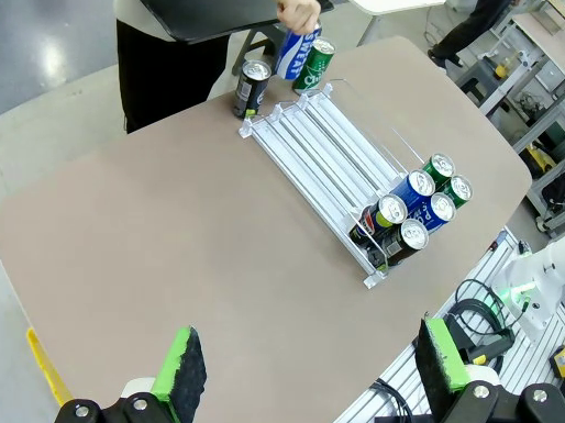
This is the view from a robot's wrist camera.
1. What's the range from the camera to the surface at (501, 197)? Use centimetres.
It's roughly 90.4 centimetres from the lens.
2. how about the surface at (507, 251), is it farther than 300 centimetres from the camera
no
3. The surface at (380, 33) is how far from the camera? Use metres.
It's 2.841 metres away.
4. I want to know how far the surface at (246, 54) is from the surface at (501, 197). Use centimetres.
161.6 centimetres
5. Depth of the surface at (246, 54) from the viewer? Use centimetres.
Close to 207.1 centimetres.
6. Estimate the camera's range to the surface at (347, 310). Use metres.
Depth: 0.647 metres.
